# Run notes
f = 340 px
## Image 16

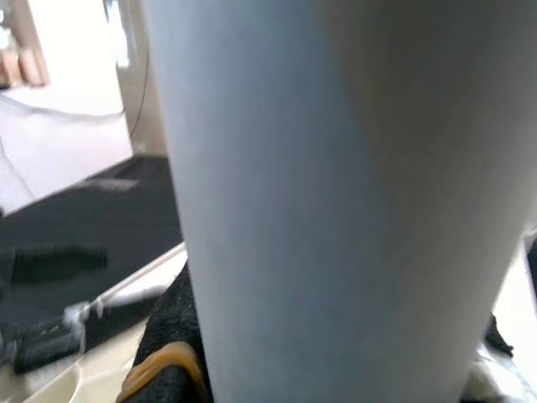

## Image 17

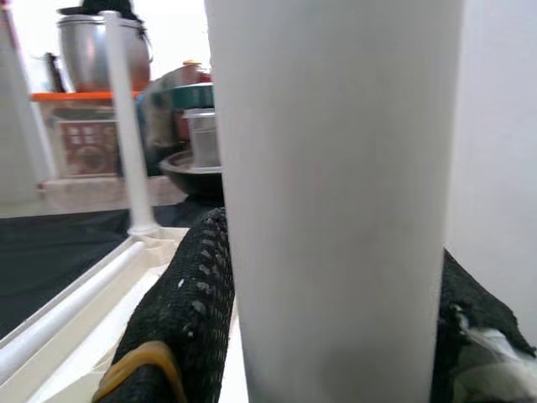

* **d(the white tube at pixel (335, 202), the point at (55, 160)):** 1269 millimetres
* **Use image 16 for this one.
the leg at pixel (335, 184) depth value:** 44 millimetres
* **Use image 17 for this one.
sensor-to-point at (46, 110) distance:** 1059 millimetres
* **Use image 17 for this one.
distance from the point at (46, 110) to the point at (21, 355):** 956 millimetres
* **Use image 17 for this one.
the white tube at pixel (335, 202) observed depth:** 54 millimetres
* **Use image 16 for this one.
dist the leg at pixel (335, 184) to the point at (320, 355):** 29 millimetres
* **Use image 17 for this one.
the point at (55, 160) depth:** 1098 millimetres
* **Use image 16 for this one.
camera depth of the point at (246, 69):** 42 millimetres
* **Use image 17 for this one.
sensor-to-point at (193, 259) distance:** 69 millimetres
